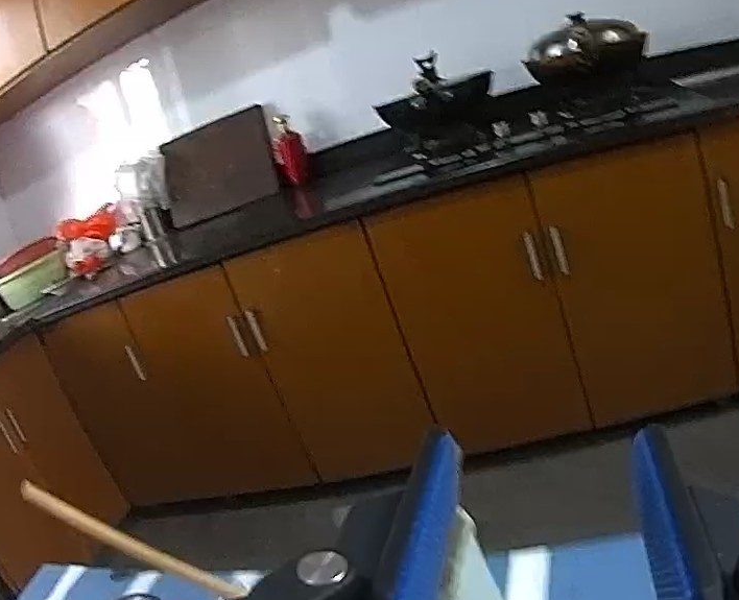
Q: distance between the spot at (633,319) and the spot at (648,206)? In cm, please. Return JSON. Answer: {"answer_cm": 26.9}
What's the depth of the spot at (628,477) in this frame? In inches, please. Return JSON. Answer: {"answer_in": 53.5}
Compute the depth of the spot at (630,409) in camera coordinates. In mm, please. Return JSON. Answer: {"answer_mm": 1452}
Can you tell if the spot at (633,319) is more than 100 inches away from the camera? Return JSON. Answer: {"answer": false}
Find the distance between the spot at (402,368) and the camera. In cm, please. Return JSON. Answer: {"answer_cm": 154.0}
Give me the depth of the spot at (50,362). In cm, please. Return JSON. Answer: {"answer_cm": 183.6}
